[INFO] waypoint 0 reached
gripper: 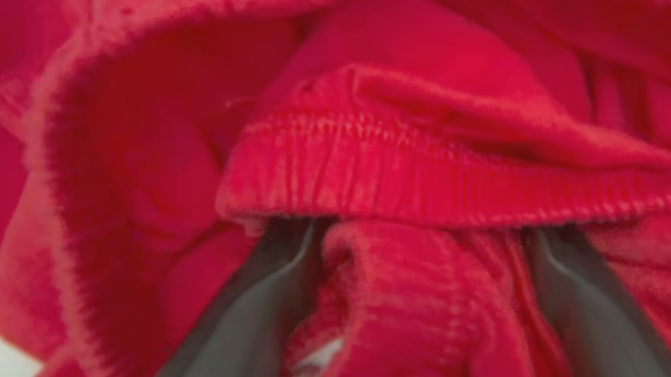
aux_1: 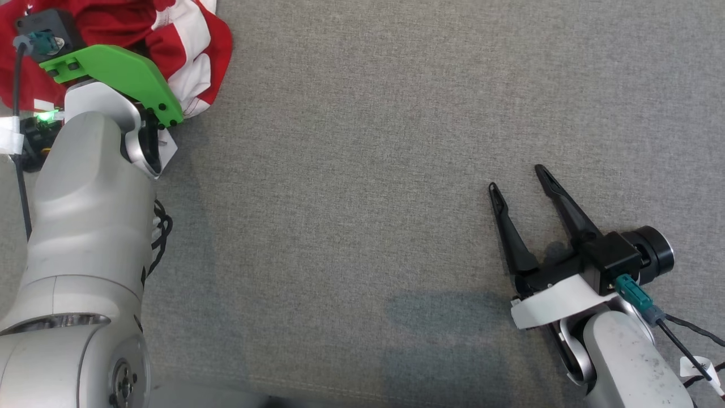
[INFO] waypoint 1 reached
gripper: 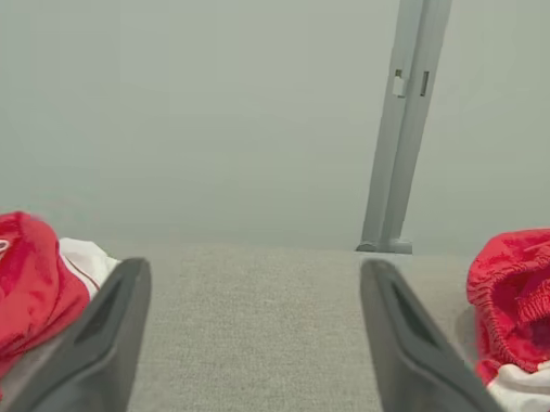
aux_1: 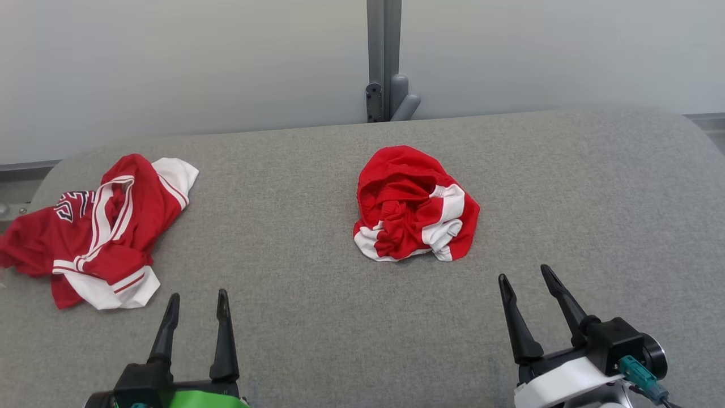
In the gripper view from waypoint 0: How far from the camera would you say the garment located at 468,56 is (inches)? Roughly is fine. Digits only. 3
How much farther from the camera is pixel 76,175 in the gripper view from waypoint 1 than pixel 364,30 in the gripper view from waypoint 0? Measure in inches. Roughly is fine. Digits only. 27
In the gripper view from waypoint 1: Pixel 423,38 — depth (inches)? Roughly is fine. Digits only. 30
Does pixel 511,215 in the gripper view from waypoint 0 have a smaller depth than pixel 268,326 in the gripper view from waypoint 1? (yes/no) Yes.
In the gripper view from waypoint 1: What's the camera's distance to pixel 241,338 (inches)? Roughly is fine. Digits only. 14
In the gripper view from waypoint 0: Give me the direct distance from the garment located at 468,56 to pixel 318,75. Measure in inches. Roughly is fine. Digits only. 1
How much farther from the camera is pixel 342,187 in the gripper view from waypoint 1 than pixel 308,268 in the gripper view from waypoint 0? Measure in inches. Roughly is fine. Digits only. 29
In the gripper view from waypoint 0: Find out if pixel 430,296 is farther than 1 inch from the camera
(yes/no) Yes.
